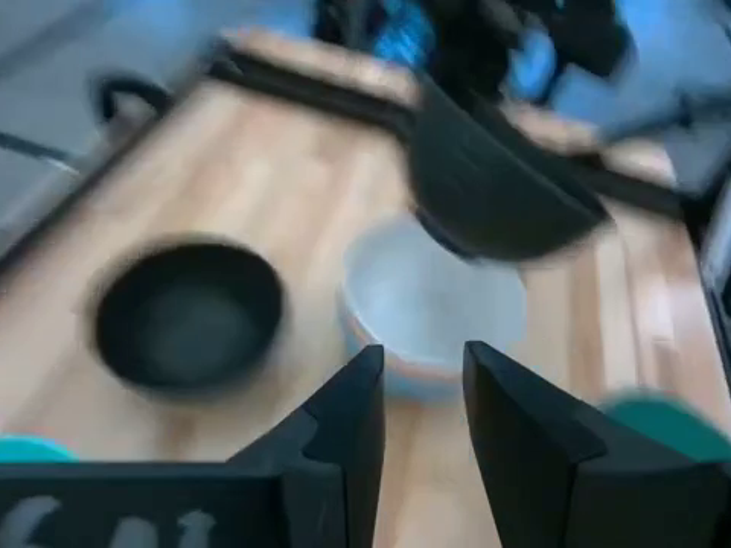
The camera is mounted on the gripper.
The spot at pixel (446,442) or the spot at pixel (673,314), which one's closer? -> spot at pixel (446,442)
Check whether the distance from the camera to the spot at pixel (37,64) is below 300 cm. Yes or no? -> Yes.
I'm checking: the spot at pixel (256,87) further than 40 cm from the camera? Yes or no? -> Yes.
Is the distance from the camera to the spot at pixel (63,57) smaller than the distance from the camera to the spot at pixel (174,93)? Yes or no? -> No.
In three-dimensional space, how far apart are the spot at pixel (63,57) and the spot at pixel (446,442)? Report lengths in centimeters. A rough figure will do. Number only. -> 258
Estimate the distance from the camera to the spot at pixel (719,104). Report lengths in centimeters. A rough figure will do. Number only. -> 57
